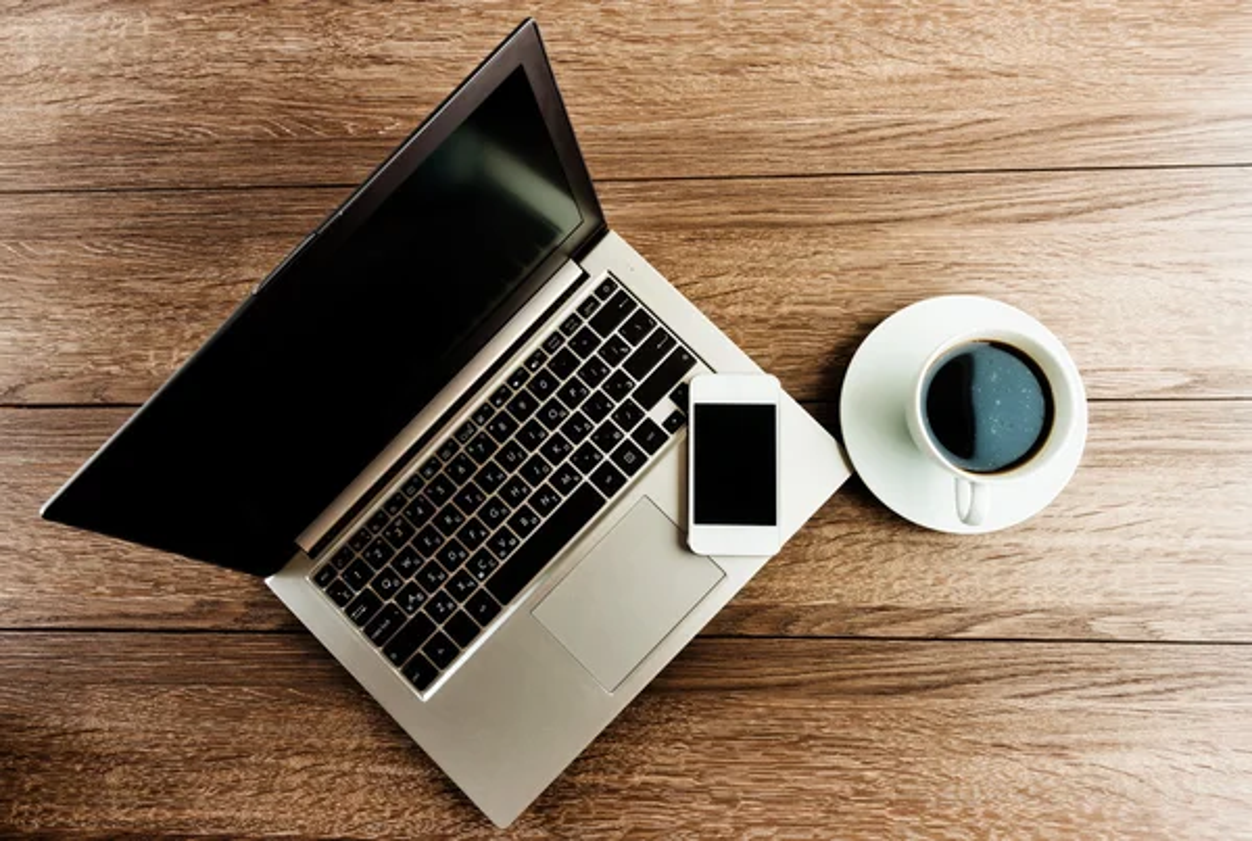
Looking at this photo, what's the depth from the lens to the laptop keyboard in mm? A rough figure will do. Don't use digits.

Eight hundred twenty-two millimetres.

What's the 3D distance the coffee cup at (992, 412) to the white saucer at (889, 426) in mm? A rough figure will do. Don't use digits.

Sixty-nine millimetres.

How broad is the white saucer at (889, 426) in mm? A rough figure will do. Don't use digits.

One hundred fifty-seven millimetres.

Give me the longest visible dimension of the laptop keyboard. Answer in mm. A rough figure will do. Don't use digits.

Two hundred seventy-six millimetres.

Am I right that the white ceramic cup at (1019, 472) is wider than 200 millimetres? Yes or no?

No.

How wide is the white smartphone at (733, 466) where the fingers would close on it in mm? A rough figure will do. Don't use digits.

Fifty-seven millimetres.

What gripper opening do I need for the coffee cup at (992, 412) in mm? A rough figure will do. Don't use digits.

One hundred millimetres.

